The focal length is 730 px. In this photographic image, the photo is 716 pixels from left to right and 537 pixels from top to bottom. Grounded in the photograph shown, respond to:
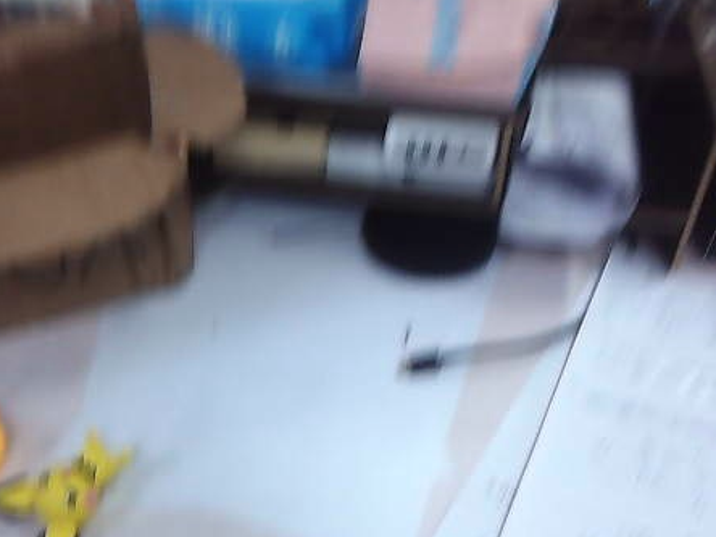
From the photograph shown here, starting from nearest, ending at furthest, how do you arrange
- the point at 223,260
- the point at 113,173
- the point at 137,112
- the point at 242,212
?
the point at 113,173
the point at 137,112
the point at 223,260
the point at 242,212

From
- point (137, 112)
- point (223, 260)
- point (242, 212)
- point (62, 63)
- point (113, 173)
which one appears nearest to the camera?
point (113, 173)

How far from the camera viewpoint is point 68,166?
15.79 inches

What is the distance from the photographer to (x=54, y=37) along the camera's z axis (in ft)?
1.553

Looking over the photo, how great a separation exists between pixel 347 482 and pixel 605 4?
46.8 cm

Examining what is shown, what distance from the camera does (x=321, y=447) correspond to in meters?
0.418

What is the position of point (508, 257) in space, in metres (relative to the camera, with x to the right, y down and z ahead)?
(0.113, -0.008, 0.562)

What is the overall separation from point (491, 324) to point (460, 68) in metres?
0.169

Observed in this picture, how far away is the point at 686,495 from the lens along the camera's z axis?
39.5cm

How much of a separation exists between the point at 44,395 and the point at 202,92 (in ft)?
0.696

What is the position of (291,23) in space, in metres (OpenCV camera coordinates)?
(-0.046, -0.169, 0.510)

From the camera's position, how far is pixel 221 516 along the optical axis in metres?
0.381

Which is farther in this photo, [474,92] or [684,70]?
[684,70]

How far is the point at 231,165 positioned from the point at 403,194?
0.139 m

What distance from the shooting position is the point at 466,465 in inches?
16.11

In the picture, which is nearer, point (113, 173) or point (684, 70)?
point (113, 173)

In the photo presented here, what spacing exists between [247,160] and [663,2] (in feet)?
1.181

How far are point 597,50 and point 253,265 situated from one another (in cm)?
30.4

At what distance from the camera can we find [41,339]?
1.599ft

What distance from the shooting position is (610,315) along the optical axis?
0.509 meters

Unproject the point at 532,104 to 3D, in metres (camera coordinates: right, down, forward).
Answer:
(0.123, -0.116, 0.534)

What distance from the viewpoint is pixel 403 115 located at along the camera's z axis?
512 mm

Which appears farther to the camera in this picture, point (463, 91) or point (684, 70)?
point (684, 70)
